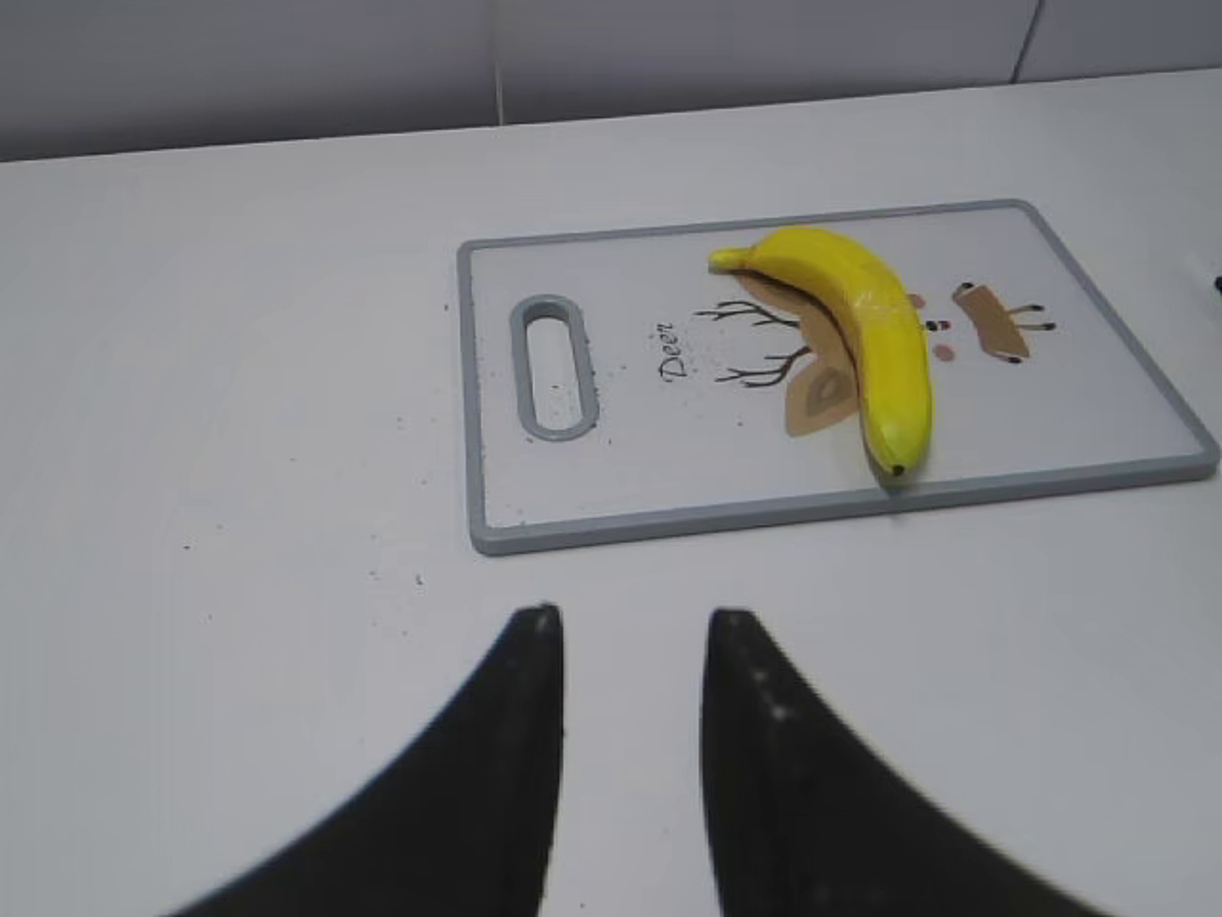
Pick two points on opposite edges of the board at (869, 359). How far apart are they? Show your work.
Physical size ~ 36.4 cm
Opposite edges: (464, 400), (1129, 333)
Apparent size = sqrt((1129 - 464)**2 + (400 - 333)**2) = 668 px
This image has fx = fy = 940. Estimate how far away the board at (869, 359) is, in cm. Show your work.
Distance = focal length * physical size / apparent size = 940 * 36.4 / 668 = 51.2 cm
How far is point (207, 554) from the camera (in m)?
0.42
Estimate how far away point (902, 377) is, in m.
0.45
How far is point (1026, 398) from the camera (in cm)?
48.5
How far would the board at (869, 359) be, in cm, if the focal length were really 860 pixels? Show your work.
Distance = focal length * physical size / apparent size = 860 * 36.4 / 668 = 46.9 cm
